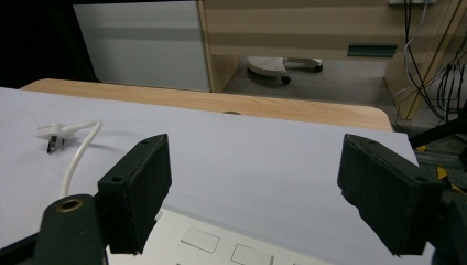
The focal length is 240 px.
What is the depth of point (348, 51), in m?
1.226
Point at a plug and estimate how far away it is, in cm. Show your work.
Pixel: (54, 131)
Edge pixels: (50, 124), (63, 144)
Apparent size = sqrt((63 - 50)^2 + (144 - 124)^2) = 24 px
Physical size: about 3.3 cm
Depth = focal length * physical size / apparent size = 240 * 3.3 / 24 = 33.0 cm
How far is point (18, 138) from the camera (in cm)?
37.0
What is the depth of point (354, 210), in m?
0.227
